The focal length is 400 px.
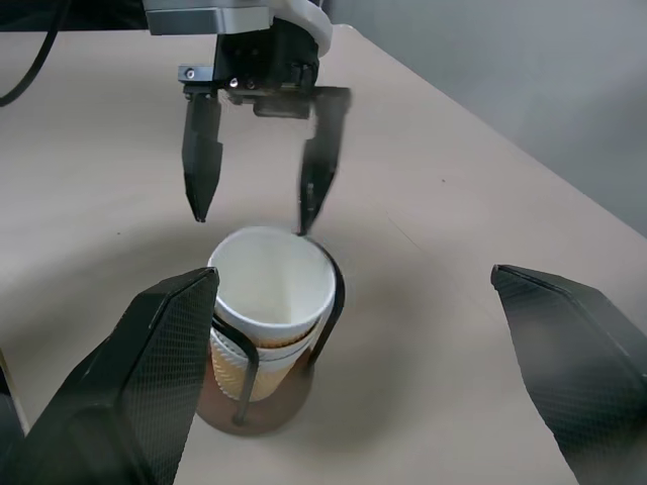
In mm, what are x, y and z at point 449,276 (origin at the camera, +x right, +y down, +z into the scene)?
(150, 38, 457)

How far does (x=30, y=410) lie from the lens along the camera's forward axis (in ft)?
0.91

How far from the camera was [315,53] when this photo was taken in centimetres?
22.1

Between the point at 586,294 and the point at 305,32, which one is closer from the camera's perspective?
the point at 586,294

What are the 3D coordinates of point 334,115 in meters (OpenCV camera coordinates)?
(0.009, -0.068, 0.215)

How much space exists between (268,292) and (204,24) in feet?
0.45

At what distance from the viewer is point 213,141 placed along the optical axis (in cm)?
24.3

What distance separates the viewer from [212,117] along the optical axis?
0.24 metres

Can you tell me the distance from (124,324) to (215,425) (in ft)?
0.82

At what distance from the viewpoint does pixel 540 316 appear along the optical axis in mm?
81

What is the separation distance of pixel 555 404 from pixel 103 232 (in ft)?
1.32

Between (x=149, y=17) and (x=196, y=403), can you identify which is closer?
(x=196, y=403)

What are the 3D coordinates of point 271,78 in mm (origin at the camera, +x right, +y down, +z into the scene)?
(-24, -85, 207)

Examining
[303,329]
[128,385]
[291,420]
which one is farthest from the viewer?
[291,420]

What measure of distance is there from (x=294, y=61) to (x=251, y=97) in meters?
0.03

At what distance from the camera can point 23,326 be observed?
311 mm

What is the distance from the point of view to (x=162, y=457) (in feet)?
0.22

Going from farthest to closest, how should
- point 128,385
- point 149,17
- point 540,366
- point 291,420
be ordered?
1. point 291,420
2. point 149,17
3. point 540,366
4. point 128,385

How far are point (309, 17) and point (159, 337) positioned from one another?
0.623ft

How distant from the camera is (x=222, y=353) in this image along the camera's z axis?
0.23 m

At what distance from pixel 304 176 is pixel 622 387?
0.577ft

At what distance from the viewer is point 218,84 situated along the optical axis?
0.22 meters

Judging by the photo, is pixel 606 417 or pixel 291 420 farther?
pixel 291 420
